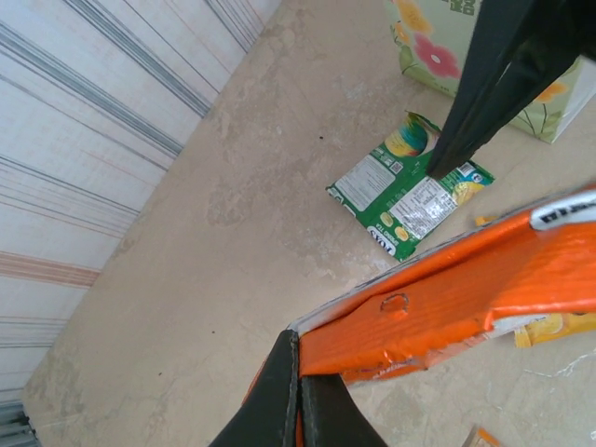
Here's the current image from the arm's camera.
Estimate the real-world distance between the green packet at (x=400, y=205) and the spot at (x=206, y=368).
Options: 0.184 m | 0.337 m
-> 0.337 m
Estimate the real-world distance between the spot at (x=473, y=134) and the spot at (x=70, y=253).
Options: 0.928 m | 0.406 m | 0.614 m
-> 0.614 m
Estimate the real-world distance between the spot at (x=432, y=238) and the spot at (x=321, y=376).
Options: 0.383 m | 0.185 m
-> 0.383 m
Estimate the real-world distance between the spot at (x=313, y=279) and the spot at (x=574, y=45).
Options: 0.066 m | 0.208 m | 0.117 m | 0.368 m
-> 0.368 m
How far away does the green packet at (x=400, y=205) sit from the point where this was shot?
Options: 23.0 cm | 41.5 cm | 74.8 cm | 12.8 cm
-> 41.5 cm
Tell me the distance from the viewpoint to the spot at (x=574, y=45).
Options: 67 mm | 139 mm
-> 139 mm
